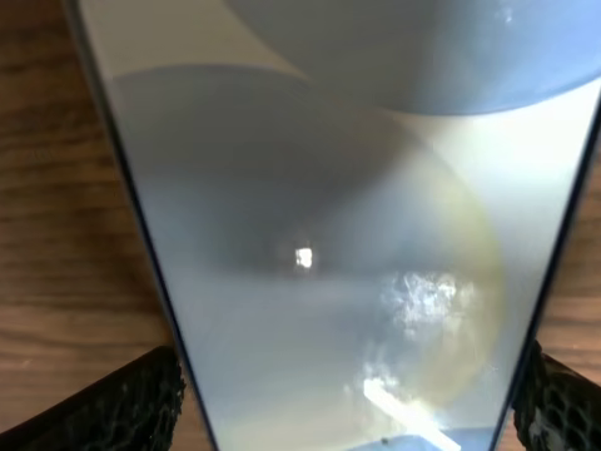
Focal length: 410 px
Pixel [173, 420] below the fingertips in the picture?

yes

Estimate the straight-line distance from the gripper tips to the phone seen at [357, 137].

0.056 m

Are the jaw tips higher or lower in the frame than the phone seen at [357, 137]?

lower

